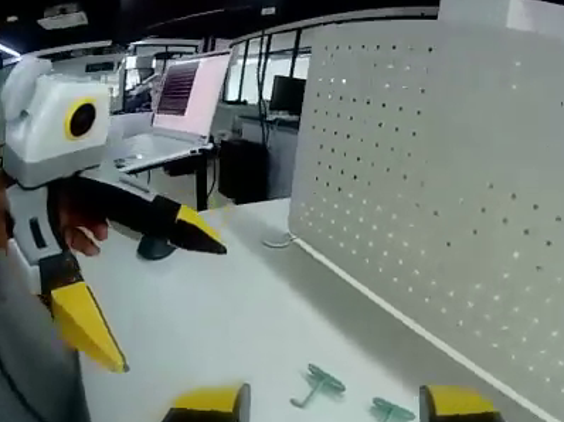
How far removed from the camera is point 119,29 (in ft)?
2.255

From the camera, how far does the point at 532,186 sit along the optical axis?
20.2cm

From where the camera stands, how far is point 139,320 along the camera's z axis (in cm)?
31.9

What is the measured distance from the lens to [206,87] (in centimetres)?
70.6

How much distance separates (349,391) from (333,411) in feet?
0.099

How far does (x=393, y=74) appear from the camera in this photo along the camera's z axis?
1.044 ft

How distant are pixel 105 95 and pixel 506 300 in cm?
39.4

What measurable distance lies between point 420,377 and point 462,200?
0.649 ft

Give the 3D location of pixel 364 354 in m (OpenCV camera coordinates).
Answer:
(0.089, 0.160, 0.297)

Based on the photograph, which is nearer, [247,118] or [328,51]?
[328,51]

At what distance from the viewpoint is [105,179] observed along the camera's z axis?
8.06 inches

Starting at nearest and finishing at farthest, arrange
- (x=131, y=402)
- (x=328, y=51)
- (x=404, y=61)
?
(x=131, y=402) < (x=404, y=61) < (x=328, y=51)

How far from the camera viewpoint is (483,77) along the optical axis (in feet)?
0.740

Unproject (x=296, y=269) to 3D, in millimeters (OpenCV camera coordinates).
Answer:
(22, 90, 455)

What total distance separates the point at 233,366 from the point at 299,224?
11.49 inches

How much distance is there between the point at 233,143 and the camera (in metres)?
2.617

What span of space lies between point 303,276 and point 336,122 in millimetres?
231

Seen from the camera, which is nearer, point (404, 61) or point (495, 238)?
point (495, 238)

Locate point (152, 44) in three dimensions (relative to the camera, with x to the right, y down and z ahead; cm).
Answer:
(-255.7, -317.7, 468.7)

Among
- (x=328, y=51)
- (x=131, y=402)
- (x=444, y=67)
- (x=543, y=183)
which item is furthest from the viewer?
(x=328, y=51)

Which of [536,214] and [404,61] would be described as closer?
[536,214]

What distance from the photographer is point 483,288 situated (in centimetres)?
25.2

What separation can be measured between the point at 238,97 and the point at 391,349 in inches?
222.70
